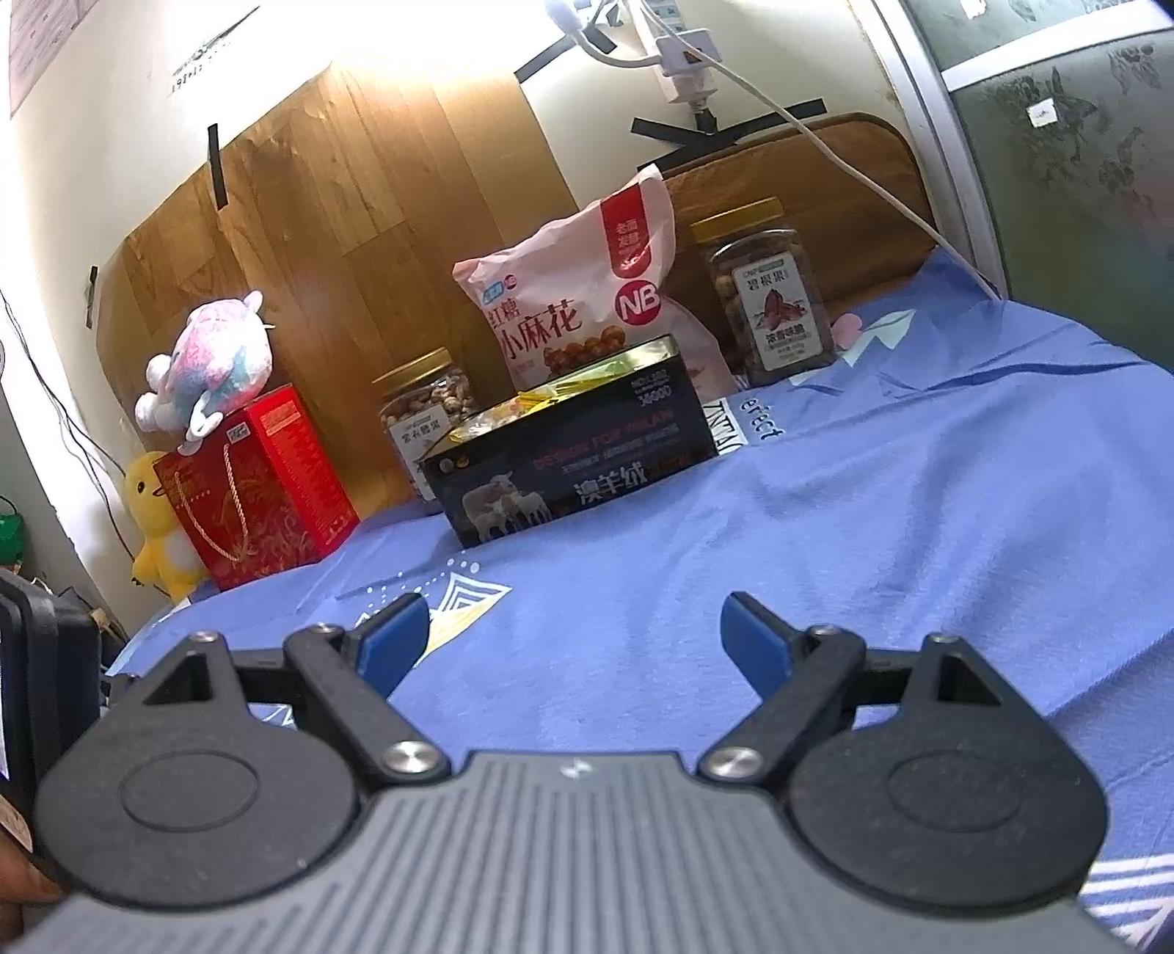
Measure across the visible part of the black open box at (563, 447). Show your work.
Physical size ≈ 20.0 cm
Endpoints: (439, 499), (696, 393)
Apparent size = √((696 − 439)² + (499 − 393)²) = 278 px
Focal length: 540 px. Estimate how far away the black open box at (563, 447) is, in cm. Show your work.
Depth = focal length × physical size ÷ apparent size = 540 × 20.0 ÷ 278 = 38.8 cm
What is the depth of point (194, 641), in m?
0.074
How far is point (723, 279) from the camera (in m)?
0.460
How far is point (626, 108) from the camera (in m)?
0.493
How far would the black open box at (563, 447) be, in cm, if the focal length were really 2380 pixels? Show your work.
Depth = focal length × physical size ÷ apparent size = 2380 × 20.0 ÷ 278 = 171.2 cm
